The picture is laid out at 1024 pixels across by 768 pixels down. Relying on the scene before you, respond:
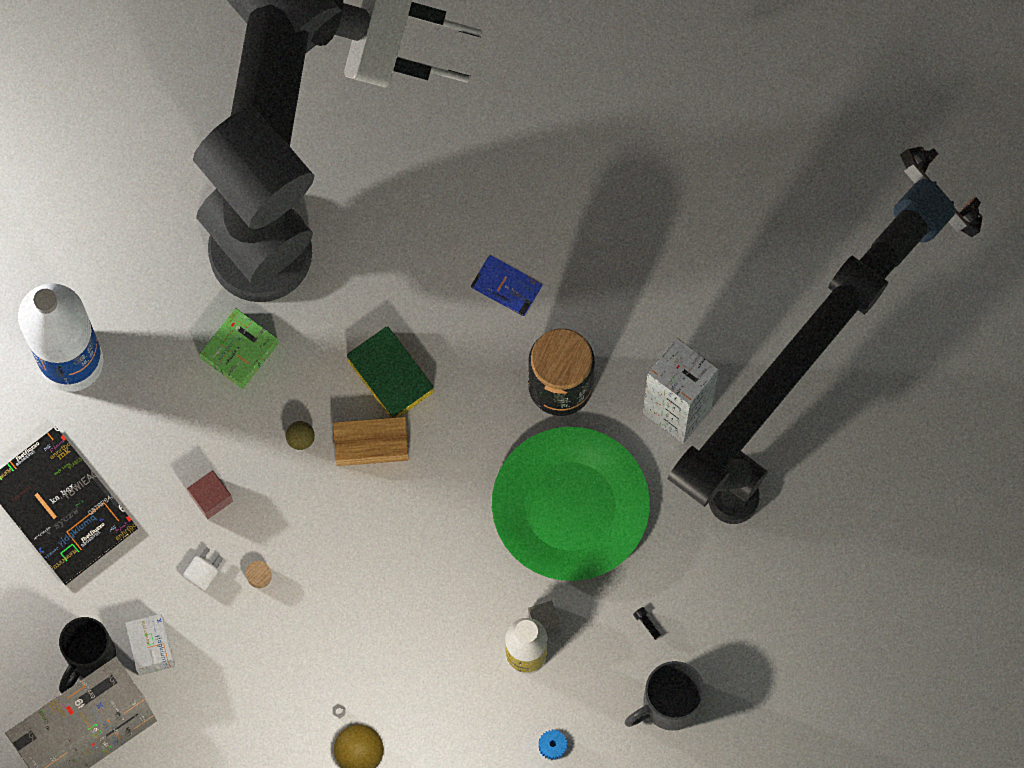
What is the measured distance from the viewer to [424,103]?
17.957 ft

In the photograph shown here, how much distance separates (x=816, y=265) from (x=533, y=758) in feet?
2.594

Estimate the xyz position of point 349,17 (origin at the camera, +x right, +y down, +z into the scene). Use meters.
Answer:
(-0.217, -0.490, 5.240)

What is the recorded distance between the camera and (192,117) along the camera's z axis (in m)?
5.469

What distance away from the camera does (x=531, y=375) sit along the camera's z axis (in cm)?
524.3

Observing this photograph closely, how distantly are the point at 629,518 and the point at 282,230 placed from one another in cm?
61.1

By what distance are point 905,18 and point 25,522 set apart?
1414 millimetres

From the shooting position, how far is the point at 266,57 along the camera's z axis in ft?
16.797

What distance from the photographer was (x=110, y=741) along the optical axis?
517.9 cm

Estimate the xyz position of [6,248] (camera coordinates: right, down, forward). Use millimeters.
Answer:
(-700, -188, 5422)

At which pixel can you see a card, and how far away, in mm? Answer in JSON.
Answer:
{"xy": [506, 285], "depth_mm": 5406}

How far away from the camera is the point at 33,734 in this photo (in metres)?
5.049

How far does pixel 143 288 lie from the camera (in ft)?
17.740

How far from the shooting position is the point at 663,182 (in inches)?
214.30

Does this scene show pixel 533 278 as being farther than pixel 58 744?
Yes

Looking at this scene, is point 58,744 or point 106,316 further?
point 106,316

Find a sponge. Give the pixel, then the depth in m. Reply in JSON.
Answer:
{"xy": [390, 373], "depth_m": 5.344}

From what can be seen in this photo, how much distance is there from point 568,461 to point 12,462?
0.757m
